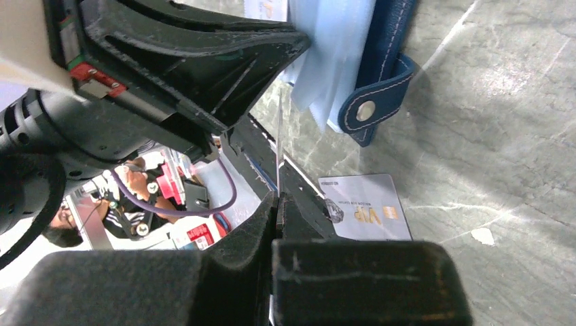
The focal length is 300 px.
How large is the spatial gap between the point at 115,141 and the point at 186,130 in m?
0.037

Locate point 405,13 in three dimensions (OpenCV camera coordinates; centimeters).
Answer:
(4.9, -6.5, 12.9)

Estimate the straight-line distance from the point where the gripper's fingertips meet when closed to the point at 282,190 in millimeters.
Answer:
184

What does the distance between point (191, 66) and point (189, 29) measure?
20 millimetres

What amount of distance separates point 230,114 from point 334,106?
2.66 inches

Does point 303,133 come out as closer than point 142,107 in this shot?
No

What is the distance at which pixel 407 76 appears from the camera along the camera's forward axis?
0.428ft

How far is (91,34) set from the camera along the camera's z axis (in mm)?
112

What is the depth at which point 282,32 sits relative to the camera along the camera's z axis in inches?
6.90

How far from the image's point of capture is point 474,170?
0.435 ft

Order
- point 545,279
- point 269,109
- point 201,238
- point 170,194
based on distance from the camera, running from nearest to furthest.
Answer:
point 545,279 → point 269,109 → point 201,238 → point 170,194

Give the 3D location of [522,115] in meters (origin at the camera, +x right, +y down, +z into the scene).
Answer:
(0.085, -0.017, 0.109)

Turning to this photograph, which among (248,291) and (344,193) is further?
(344,193)

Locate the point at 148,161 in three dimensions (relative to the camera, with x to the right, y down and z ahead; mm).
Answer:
(-769, -2, 1557)

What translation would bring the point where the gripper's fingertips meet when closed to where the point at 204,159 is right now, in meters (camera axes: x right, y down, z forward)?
(-0.050, -0.020, 0.034)

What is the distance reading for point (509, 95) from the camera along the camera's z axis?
110 mm

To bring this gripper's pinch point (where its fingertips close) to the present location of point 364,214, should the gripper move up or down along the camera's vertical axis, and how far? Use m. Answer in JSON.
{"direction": "down", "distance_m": 0.020}

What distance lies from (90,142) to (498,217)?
0.204 metres

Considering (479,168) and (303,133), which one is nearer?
(479,168)

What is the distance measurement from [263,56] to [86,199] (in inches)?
39.63

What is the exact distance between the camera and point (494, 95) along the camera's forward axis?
115mm

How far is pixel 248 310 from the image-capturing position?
5.7 cm

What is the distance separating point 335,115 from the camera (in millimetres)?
181

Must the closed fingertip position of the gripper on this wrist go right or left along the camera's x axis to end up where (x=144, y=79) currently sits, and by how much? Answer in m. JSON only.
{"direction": "left", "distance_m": 0.062}

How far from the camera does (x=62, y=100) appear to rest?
0.143 m

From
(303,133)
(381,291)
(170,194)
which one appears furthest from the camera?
(170,194)

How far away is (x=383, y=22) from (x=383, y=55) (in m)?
0.015
